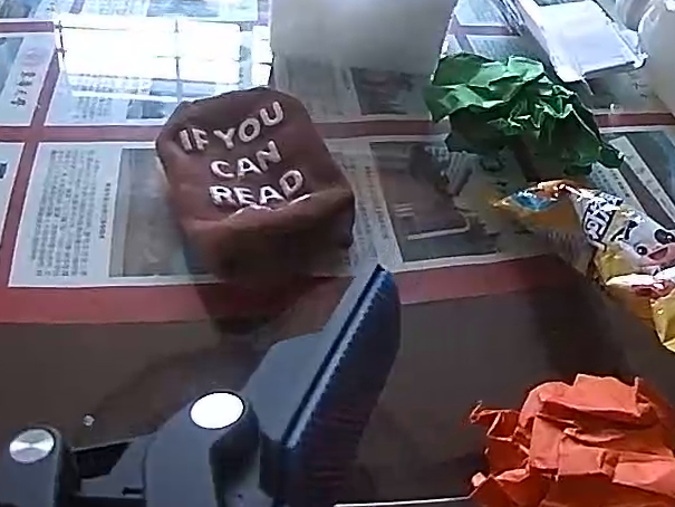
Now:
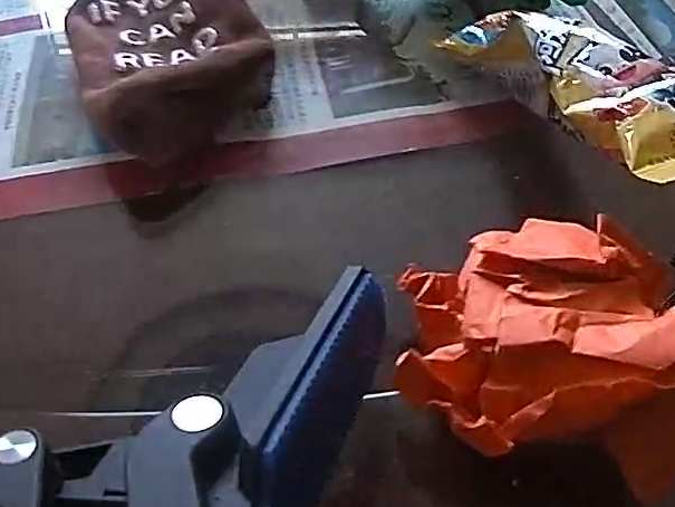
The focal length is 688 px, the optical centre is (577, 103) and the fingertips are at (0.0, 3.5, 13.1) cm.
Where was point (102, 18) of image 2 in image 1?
[193, 146]
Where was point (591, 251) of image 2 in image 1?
[629, 406]
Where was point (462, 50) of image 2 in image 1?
[516, 212]
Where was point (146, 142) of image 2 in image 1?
[240, 272]
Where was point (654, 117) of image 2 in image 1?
out of view
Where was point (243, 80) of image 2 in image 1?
[328, 225]
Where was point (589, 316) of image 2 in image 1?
[626, 455]
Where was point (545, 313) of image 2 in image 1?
[592, 452]
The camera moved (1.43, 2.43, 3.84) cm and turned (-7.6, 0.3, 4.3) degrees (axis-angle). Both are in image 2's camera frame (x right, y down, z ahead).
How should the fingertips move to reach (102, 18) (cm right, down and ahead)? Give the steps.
Same point in image 1: (193, 146)
Lens distortion: too large to triangulate
Estimated depth ≈ 18.5 cm
Right of the camera ≈ -15.6 cm
Down from the camera ≈ -2.8 cm
Offset = (right, down, depth) − fingertips = (-15.6, -2.8, 18.5) − (0.0, 3.5, 13.1) = (-15.6, -6.3, 5.4) cm
Would closing now pinch that exact spot? no
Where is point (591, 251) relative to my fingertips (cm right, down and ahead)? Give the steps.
Same point in image 1: (629, 406)
Lens distortion: too large to triangulate
Estimated depth ≈ 12.9 cm
Right of the camera = (x − centre x) × depth ÷ focal length = (591 − 577) × 12.9 ÷ 688 = 0.3 cm
Down from the camera = (y − centre y) × depth ÷ focal length = (251 − 103) × 12.9 ÷ 688 = 2.8 cm
Offset = (right, down, depth) − fingertips = (0.3, 2.8, 12.9) − (0.0, 3.5, 13.1) = (0.3, -0.7, -0.2) cm
Would closing now pinch that exact spot? yes
